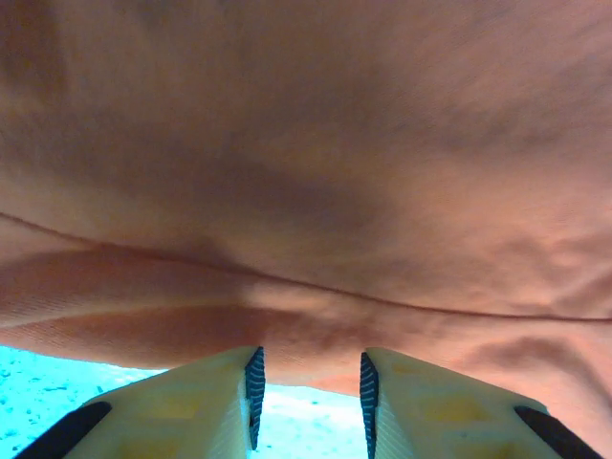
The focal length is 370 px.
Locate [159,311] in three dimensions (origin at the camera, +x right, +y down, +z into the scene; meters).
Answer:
(-0.043, 0.024, 0.108)

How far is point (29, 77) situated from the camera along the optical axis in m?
0.080

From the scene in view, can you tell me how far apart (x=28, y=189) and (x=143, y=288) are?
3.7 cm

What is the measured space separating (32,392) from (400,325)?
0.118 m

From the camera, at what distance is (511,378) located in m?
0.138

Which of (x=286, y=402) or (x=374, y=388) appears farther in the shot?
(x=286, y=402)

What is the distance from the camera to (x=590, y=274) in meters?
0.126

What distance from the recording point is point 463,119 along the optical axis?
97mm

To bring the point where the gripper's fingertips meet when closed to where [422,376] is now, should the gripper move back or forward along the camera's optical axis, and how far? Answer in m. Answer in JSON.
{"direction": "back", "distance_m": 0.020}

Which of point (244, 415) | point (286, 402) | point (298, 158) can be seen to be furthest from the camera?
point (286, 402)

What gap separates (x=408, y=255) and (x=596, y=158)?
0.201 feet

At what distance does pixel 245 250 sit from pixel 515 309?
9.6 centimetres

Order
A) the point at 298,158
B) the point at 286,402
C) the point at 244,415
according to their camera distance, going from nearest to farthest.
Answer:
the point at 244,415, the point at 298,158, the point at 286,402

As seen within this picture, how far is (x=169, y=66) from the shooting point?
0.271 ft

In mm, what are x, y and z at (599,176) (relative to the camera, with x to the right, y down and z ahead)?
(88, -16, 110)

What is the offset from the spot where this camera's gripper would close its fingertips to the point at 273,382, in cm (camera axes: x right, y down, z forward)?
(-1.2, 1.8, 3.2)

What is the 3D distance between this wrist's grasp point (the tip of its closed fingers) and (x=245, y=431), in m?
0.025

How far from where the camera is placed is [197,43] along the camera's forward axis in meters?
0.081

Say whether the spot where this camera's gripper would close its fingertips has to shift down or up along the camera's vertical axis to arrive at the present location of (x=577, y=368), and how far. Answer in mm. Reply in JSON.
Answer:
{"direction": "down", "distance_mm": 20}

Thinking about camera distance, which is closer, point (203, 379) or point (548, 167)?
point (203, 379)

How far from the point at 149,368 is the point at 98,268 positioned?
3.6cm

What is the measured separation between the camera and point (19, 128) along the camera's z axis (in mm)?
84

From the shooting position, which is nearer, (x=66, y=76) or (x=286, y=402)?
(x=66, y=76)

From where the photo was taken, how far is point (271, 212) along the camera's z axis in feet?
0.331

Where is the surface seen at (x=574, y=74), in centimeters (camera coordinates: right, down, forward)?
(7.0, -4.0, 9.6)

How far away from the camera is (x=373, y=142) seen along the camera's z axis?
0.316ft
